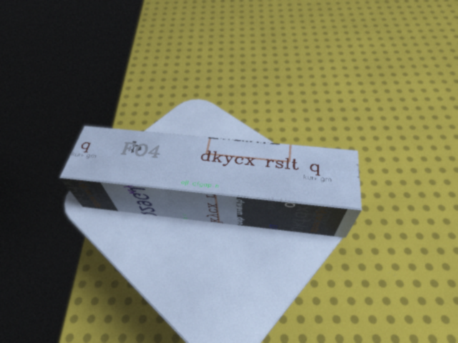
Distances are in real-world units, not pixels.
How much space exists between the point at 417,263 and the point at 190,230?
247mm

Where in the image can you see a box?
[216, 180]

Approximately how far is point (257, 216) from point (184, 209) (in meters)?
0.046

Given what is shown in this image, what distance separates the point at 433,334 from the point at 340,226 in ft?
0.619

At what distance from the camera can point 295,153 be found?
0.717 feet

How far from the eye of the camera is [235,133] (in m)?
0.280

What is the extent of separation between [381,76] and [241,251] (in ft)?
1.283

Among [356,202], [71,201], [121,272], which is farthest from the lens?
[71,201]

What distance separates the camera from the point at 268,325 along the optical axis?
0.201m

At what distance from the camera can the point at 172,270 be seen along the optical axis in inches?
8.69

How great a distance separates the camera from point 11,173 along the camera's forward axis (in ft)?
3.970

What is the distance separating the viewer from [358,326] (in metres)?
0.324

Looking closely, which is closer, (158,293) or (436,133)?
(158,293)

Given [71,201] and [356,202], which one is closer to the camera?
[356,202]

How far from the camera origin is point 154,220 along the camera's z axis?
240 mm

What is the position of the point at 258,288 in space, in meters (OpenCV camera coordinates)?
(0.018, 0.069, 0.213)

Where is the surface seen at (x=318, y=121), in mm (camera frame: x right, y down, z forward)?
(115, -64, 461)

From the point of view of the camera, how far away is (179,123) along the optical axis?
0.944 feet
